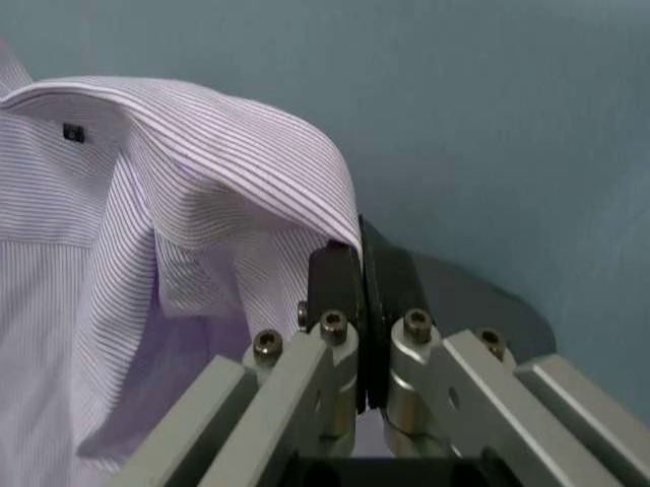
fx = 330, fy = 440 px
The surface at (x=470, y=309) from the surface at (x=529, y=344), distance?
93 millimeters
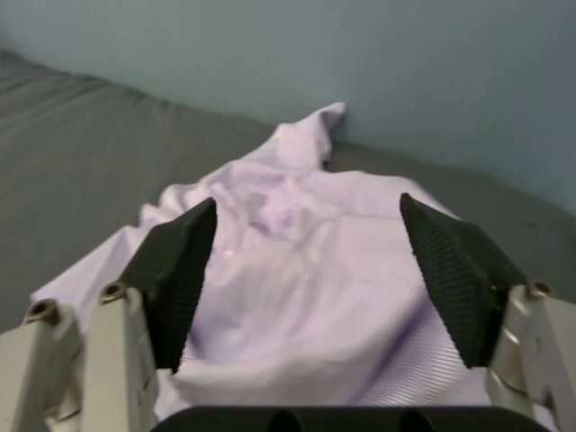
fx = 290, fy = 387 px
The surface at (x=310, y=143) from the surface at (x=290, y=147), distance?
37 millimeters
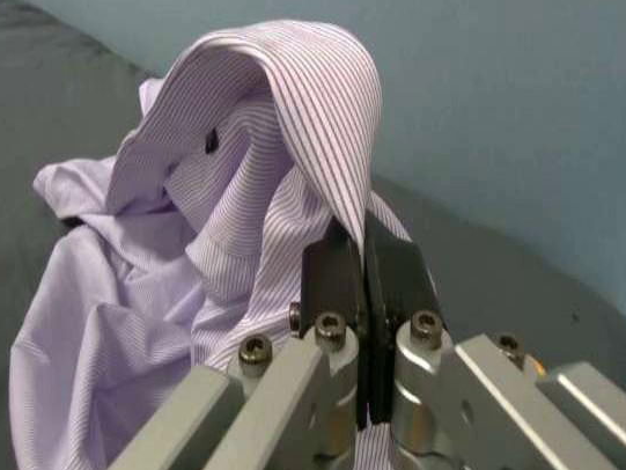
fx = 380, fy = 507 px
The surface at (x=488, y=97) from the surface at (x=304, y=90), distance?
440 millimeters
